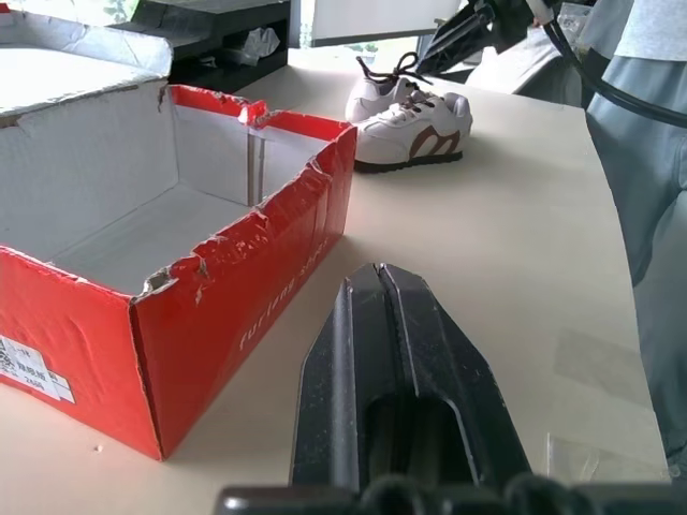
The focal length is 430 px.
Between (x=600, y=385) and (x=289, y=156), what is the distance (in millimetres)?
191

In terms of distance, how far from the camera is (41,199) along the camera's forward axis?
182mm

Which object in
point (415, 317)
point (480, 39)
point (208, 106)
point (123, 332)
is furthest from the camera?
point (480, 39)

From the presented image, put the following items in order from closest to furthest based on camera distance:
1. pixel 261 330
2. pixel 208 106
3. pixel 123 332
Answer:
pixel 123 332 < pixel 261 330 < pixel 208 106

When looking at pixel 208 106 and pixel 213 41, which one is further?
pixel 213 41

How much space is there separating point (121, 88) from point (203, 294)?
15.0 cm

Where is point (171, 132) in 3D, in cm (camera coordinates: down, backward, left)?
(-7.5, -24.6, 10.1)

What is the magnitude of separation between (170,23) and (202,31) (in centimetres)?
4.9

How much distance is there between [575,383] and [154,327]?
0.182 meters

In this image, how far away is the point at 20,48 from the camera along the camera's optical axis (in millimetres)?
236

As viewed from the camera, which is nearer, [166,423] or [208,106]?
[166,423]

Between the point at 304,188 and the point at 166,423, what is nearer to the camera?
the point at 166,423

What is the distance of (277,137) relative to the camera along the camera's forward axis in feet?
0.745

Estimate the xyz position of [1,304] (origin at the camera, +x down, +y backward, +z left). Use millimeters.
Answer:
(12, -112, 92)

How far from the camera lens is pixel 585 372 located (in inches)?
7.86

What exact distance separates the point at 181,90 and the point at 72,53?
0.238 feet

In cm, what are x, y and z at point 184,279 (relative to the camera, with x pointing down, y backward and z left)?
(0.5, -10.5, 4.0)

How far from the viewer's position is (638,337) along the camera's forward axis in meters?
0.226

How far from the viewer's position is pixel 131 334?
96mm

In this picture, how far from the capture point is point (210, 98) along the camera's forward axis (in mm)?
230

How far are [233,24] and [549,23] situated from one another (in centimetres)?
34.6

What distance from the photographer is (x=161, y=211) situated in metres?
0.243

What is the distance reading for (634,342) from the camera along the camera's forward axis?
0.725 feet
